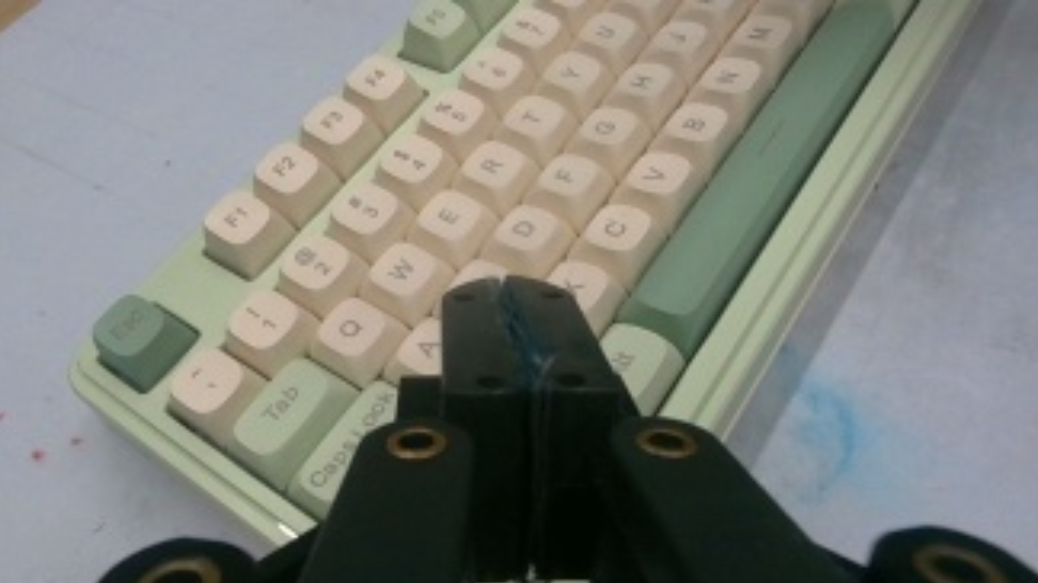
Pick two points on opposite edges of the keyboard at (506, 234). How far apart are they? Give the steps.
Real span ≈ 20.0 cm
Opposite edges: (91, 337), (893, 139)
Apparent span = sqrt((893 - 91)^2 + (337 - 139)^2) = 826 px
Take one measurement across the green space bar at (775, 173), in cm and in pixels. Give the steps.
Real span ≈ 1.7 cm
Opposite edges: (736, 147), (797, 188)
Apparent span = sqrt((797 - 736)^2 + (188 - 147)^2) = 73 px
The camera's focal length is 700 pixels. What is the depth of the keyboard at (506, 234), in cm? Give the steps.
Distance from the camera = focal length * real span / apparent span = 700 * 20.0 / 826 = 16.9 cm
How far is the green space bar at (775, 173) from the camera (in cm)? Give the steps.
Distance from the camera = focal length * real span / apparent span = 700 * 1.7 / 73 = 16.3 cm
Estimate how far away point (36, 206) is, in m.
0.261
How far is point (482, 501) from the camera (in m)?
0.086
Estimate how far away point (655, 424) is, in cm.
8.1
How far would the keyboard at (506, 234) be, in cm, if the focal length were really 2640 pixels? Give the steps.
Distance from the camera = focal length * real span / apparent span = 2640 * 20.0 / 826 = 63.9 cm
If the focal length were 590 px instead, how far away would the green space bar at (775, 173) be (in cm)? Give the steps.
Distance from the camera = focal length * real span / apparent span = 590 * 1.7 / 73 = 13.7 cm
